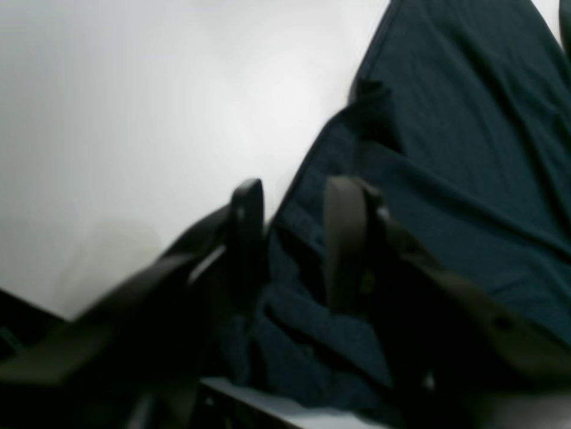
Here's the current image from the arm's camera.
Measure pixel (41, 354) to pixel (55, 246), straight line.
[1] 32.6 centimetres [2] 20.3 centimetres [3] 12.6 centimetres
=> 3
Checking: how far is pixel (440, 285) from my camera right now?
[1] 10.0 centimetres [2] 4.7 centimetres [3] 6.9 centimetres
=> 3
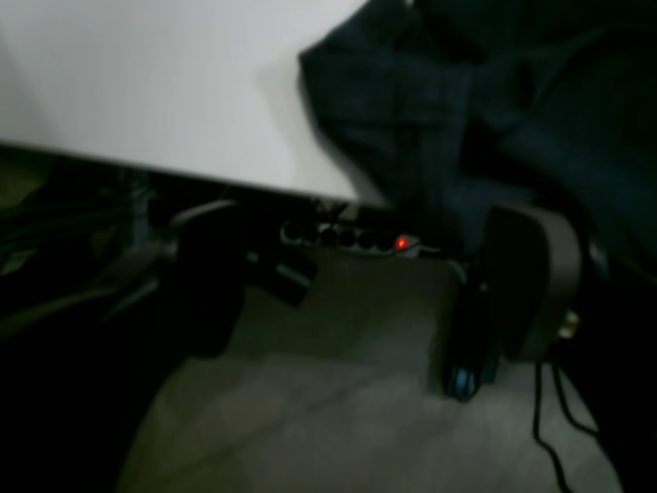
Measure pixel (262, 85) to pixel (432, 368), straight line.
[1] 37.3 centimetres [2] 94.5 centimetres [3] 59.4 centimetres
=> 2
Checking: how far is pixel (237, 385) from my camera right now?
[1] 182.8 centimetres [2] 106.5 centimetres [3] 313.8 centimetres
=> 2
